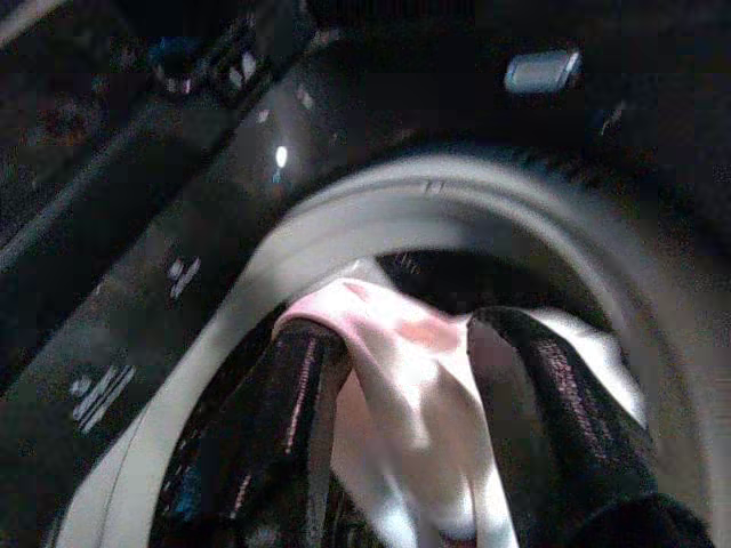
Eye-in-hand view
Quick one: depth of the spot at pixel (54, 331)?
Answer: 28 cm
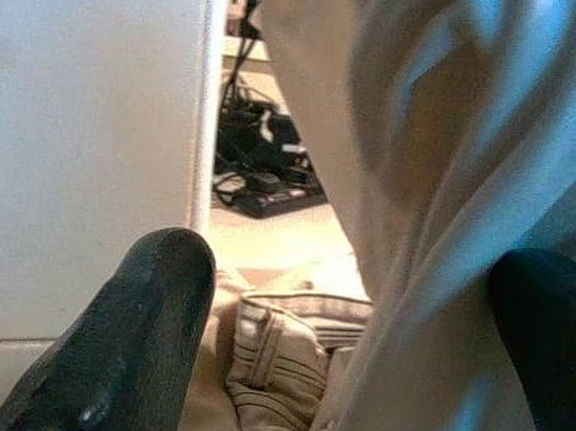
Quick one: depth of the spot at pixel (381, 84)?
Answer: 10 cm
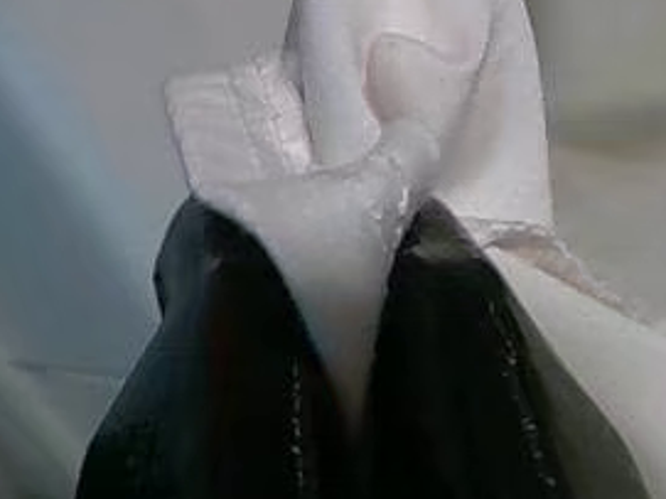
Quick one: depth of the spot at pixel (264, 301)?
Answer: 7 cm
